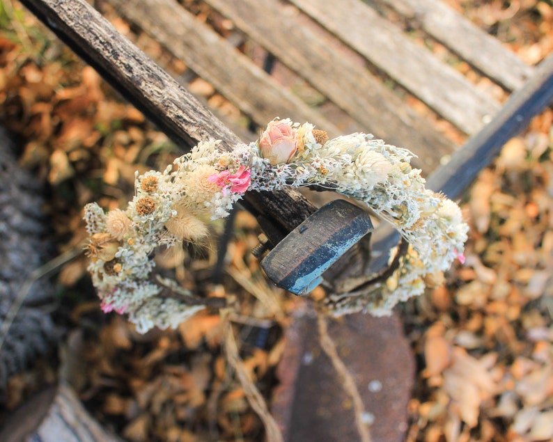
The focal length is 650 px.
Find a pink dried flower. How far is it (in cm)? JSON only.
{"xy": [278, 143], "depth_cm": 34.5}
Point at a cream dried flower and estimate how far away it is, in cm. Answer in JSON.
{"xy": [199, 186], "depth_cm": 35.1}
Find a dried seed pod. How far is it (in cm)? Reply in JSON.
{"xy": [102, 246], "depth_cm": 38.3}
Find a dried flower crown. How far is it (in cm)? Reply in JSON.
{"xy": [268, 169], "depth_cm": 35.5}
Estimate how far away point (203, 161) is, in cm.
35.4
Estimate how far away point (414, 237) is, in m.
0.38
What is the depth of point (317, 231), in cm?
35.7
